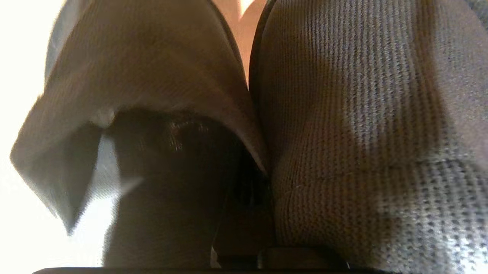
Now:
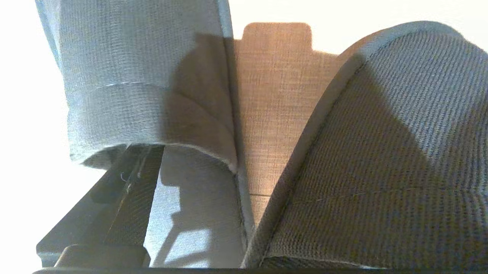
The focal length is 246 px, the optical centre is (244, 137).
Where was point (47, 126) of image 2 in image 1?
[15, 55]
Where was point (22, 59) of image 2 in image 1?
out of view
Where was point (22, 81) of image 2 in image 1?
out of view
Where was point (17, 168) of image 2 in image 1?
out of view
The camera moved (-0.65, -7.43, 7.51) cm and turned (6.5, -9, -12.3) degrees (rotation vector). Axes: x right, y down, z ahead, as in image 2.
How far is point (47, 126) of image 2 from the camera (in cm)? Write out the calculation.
Match in image 1: (15, 55)
Lens distortion: small
Without the rotation = (15, 55) rotated by (-6.5, 9, 12.3) degrees = (100, 56)
Parallax in y = 56 - 126 = -70 px
Pixels from centre = 56 - 137 = -81 px
Depth = (focal length * move down - pixels from centre * move ahead) / parallax = (246 * (-7.43) - (-81) * 7.51) / (-70) = (-1827.78 - (-608.31)) / (-70) = -1219.47 / (-70) = 17.4 cm
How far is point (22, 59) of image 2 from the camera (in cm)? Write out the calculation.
Match in image 1: out of view, so can't triangulate
Estimated depth ~ 16.2 cm
